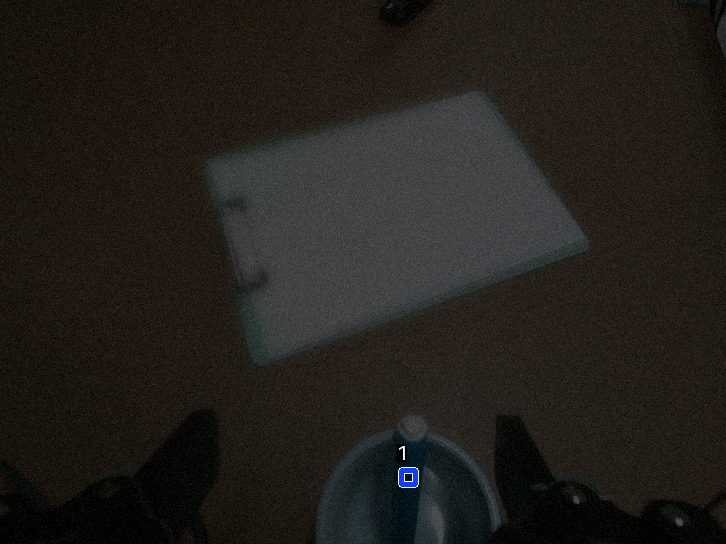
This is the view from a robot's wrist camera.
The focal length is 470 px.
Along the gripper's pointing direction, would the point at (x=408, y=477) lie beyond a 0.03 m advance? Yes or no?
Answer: yes
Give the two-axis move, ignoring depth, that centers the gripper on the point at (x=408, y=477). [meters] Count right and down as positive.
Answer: (0.019, 0.062)
